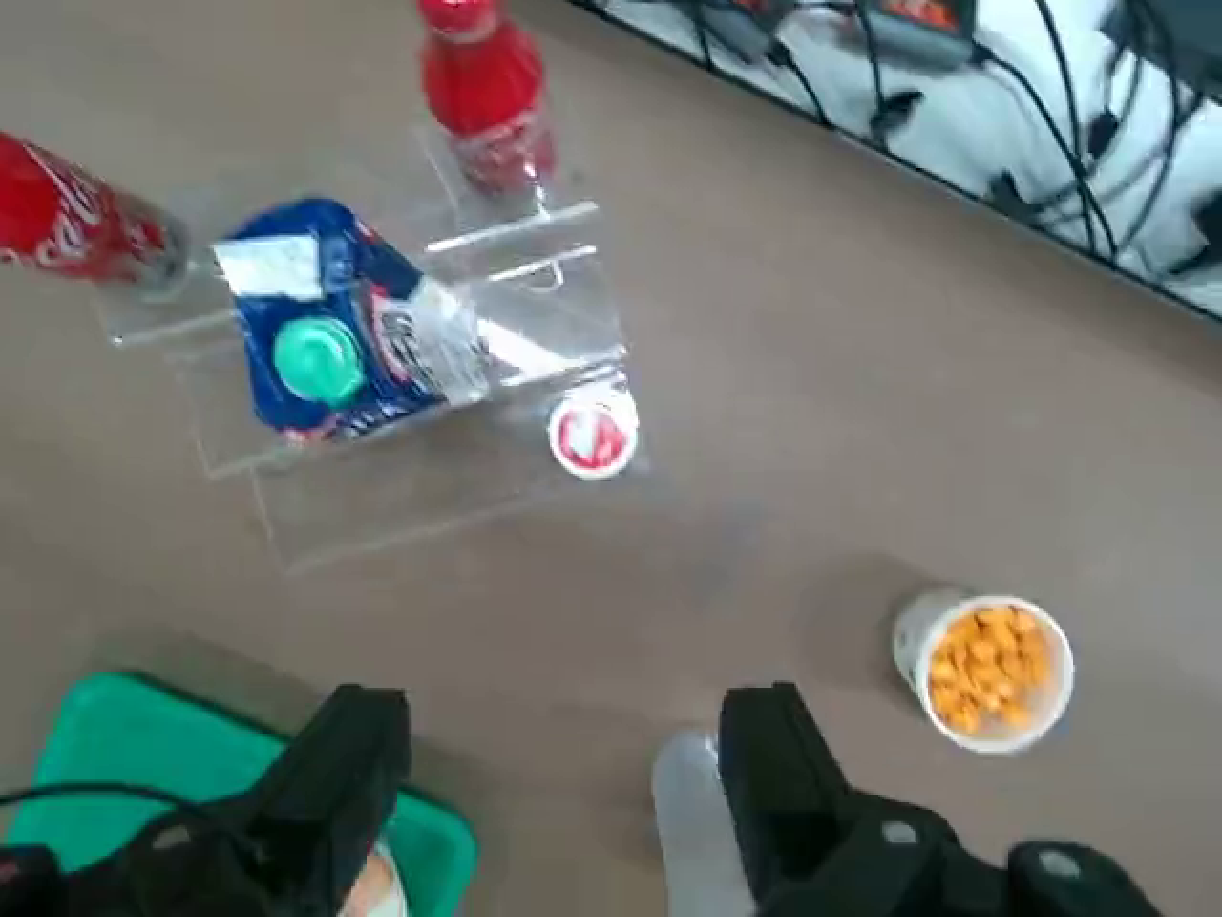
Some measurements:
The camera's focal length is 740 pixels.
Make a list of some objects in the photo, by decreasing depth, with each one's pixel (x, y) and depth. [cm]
teal plastic tray: [109, 726], 56.6 cm
white cup: [925, 621], 55.7 cm
red and white lid: [592, 438], 46.7 cm
clear plastic bag: [556, 413], 46.6 cm
translucent plastic bottle: [705, 877], 43.4 cm
red soda bottle: [56, 216], 30.5 cm
blue snack bag: [344, 337], 29.2 cm
green bottle cap: [316, 358], 28.8 cm
red soda bottle: [484, 77], 27.7 cm

